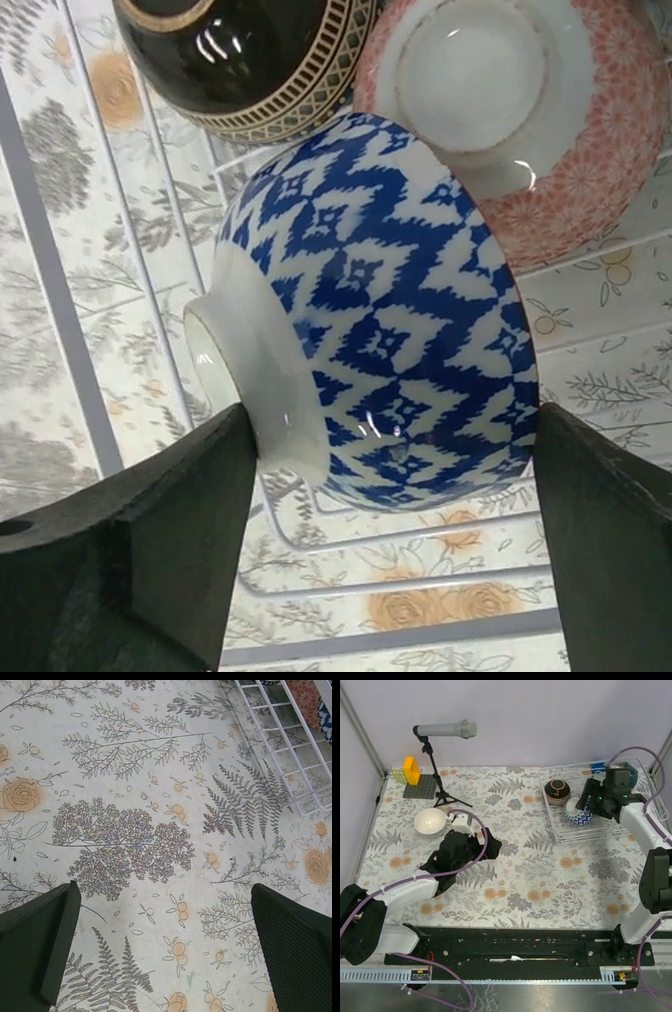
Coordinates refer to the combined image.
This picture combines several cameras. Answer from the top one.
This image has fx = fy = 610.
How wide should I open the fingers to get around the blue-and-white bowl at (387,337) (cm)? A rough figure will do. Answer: 7
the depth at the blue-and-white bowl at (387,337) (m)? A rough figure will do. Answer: 0.12
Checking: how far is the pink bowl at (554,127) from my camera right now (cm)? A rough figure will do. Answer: 18
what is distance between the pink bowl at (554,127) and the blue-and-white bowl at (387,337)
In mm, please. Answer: 101
